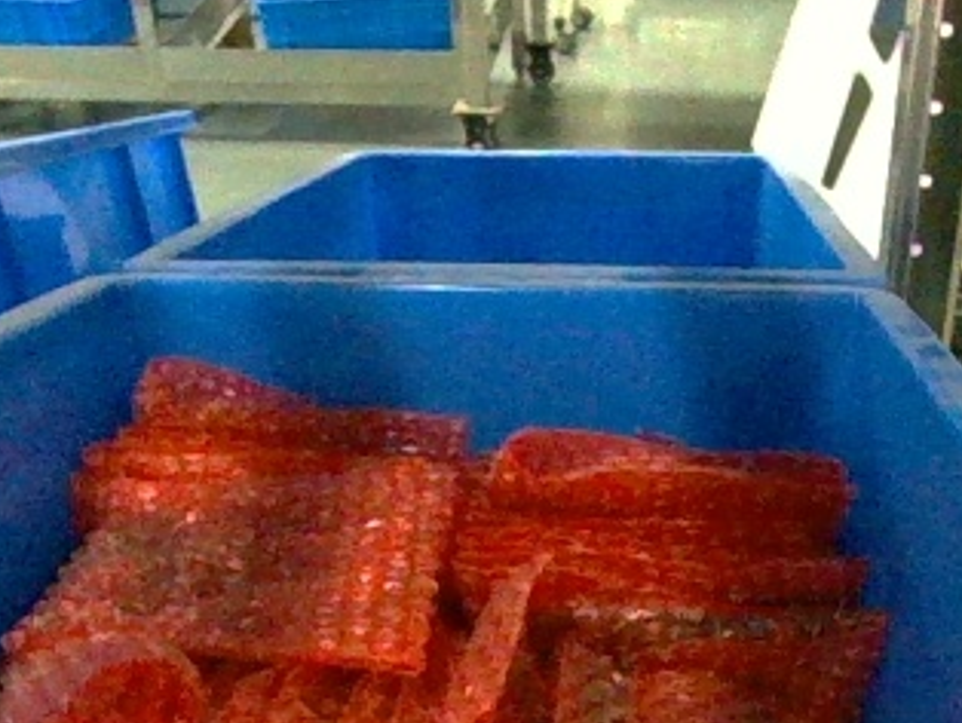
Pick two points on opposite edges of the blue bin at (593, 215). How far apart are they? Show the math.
True size ≈ 35.1 cm
Endpoints: (244, 211), (838, 219)
Size in pixels = √((838 − 244)² + (219 − 211)²) = 594 px
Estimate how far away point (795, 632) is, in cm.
44.5
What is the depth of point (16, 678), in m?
0.391
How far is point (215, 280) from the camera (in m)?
0.538
